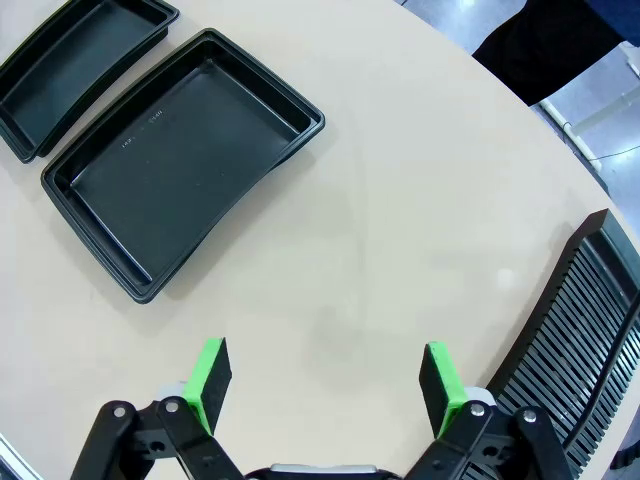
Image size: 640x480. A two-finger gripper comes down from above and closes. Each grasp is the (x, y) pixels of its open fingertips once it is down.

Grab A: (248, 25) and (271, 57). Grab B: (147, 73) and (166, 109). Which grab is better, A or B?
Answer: B

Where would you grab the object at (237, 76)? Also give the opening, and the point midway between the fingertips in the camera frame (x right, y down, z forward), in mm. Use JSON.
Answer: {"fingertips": [[160, 55], [181, 106]], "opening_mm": 64, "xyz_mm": [-129, -147, 267]}

